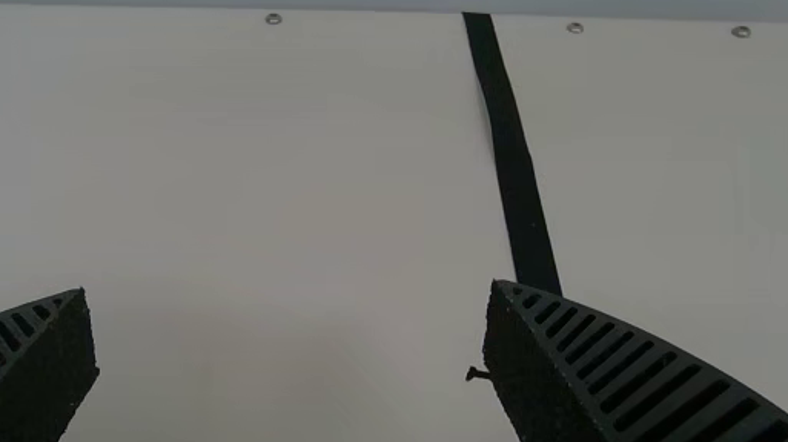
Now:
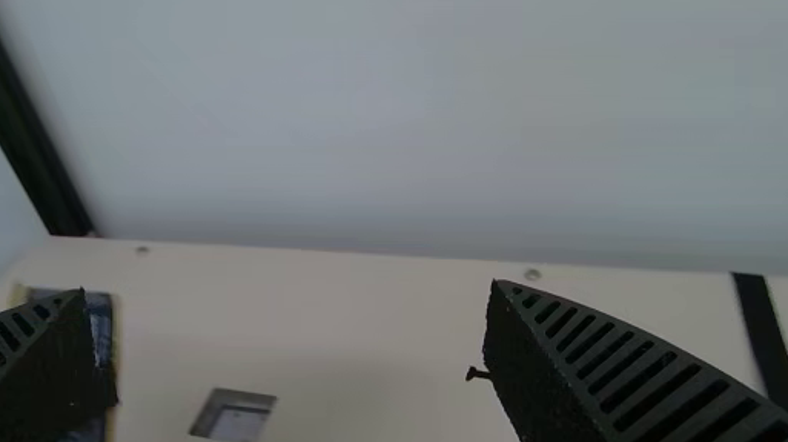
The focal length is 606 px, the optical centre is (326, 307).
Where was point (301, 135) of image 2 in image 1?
out of view
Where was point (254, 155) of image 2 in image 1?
out of view
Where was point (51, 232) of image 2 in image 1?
out of view
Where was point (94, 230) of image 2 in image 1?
out of view
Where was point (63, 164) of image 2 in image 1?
out of view
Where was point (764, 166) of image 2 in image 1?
out of view
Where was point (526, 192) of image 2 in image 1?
out of view
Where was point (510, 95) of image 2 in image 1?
out of view
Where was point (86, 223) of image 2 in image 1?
out of view
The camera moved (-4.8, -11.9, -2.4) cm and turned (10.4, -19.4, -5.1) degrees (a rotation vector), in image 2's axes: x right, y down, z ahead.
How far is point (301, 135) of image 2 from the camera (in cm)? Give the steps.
Same point in image 1: out of view, so can't triangulate
Depth ≈ 61.9 cm
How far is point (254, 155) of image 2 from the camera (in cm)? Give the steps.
Same point in image 1: out of view, so can't triangulate
Depth ≈ 65.3 cm
